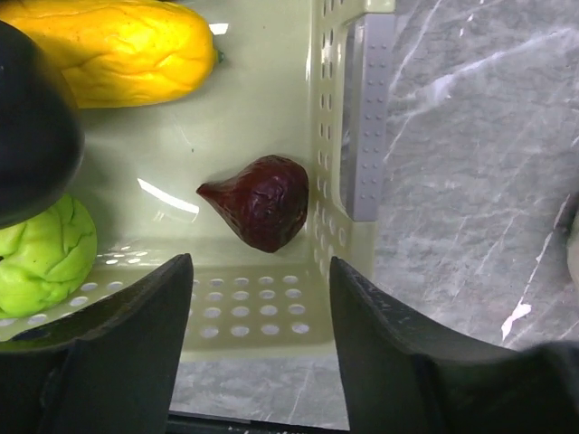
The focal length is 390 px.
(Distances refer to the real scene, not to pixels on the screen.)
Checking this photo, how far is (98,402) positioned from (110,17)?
15.3cm

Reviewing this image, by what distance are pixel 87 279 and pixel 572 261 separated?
29.1 centimetres

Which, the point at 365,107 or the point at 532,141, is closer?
the point at 365,107

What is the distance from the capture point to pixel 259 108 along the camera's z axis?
0.735ft

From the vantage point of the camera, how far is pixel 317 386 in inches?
11.57

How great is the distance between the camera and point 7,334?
183mm

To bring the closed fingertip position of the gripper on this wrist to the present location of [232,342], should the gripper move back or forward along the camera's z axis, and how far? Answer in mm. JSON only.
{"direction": "forward", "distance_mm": 31}

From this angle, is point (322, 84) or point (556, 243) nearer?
point (322, 84)

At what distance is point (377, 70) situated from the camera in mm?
146

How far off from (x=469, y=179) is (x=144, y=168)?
205mm

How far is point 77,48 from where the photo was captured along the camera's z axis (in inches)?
6.29

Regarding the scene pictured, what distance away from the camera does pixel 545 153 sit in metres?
0.26

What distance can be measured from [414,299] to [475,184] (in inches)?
3.50

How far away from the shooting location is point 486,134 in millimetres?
248

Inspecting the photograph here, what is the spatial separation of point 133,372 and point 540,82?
271mm

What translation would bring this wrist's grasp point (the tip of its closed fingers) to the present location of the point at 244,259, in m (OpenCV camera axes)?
(-0.018, 0.009, 0.102)

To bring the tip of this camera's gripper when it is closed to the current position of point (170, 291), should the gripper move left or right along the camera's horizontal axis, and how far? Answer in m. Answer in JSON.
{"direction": "left", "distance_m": 0.024}

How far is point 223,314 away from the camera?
200 mm

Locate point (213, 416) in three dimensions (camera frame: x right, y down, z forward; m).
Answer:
(-0.058, 0.151, 0.292)

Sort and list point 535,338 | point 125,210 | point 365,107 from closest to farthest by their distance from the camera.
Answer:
point 365,107 < point 125,210 < point 535,338

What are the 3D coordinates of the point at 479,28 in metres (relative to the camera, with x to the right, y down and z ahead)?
(0.109, -0.109, 0.228)

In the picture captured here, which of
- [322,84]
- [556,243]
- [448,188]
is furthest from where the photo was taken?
[556,243]

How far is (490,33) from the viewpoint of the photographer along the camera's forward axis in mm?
229

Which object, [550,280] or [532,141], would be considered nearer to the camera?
[532,141]

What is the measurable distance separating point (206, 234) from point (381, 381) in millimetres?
184

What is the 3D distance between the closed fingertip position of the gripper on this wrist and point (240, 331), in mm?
55

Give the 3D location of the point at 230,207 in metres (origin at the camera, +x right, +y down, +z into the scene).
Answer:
(-0.031, -0.005, 0.204)
